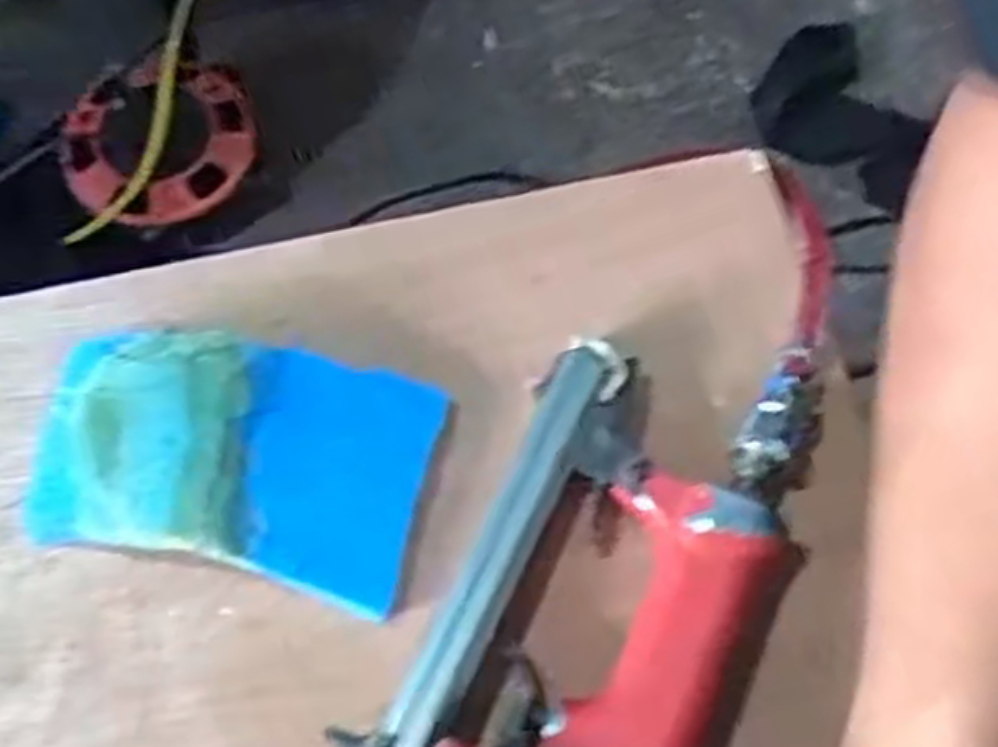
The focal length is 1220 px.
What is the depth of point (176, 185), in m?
1.267
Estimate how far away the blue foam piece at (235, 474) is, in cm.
49.4
